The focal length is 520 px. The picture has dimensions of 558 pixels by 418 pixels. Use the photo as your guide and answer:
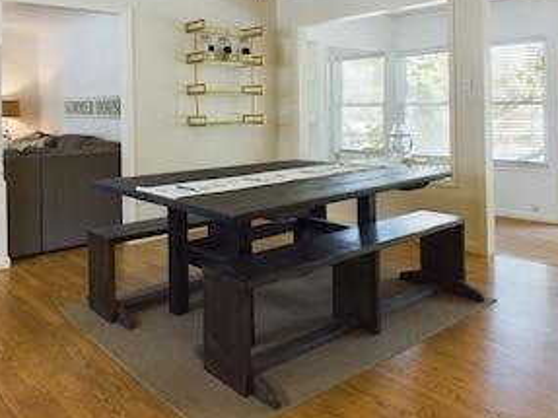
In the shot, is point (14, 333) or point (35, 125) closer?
point (14, 333)

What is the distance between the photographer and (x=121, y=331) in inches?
112

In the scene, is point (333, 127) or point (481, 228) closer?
point (481, 228)

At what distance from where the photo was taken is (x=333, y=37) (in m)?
6.22

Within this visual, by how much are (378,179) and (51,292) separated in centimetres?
220

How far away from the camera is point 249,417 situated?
7.23 feet

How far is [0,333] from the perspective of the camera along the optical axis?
276 cm

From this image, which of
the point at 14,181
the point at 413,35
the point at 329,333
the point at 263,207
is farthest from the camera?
the point at 413,35

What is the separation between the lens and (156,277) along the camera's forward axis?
12.3ft

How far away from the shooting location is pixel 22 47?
693 cm

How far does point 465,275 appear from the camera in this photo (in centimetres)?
378

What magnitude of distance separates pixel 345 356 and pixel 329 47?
467cm

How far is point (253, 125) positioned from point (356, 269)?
9.51ft

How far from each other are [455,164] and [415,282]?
1239mm

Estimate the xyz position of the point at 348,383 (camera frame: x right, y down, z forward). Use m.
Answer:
(0.28, 0.72, 2.49)

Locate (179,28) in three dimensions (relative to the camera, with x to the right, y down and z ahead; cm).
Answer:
(-95, -174, 468)

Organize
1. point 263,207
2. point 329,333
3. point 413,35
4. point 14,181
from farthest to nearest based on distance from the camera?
1. point 413,35
2. point 14,181
3. point 329,333
4. point 263,207

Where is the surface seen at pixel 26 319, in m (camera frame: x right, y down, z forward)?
(-1.45, 0.62, 2.94)

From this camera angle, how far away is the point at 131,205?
449cm

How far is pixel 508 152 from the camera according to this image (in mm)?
6063

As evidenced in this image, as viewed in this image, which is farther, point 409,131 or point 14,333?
point 409,131

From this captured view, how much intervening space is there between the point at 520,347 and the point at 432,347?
42 centimetres

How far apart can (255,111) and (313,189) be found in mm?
2837
